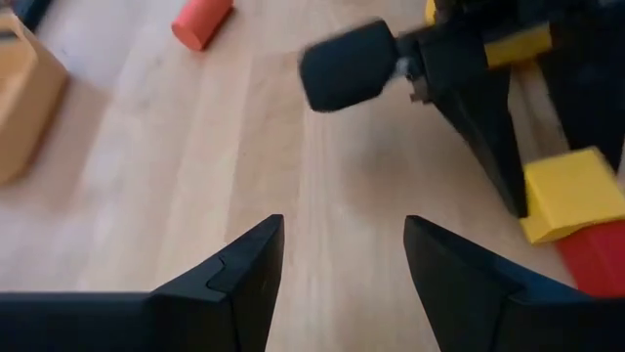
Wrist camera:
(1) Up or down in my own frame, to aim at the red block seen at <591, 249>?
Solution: Down
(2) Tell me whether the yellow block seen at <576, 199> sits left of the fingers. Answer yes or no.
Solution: No
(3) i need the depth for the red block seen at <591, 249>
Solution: Approx. 12.9 cm
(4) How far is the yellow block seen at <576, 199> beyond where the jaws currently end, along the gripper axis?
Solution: Approx. 2.1 cm
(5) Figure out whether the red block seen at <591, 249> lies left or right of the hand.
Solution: Right
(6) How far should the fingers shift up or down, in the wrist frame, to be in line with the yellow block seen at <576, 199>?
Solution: 0.4 cm up
